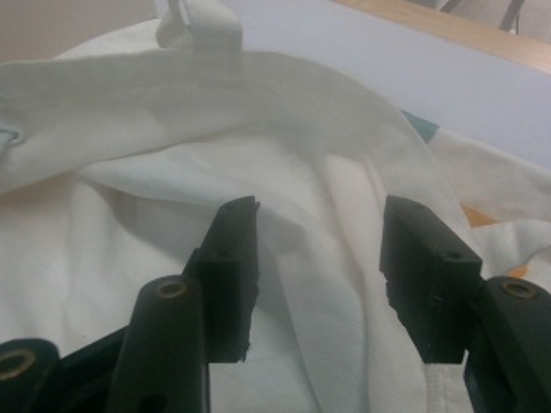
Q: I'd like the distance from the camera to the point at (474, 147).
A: About 196 millimeters.
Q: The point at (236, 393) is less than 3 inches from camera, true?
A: No.
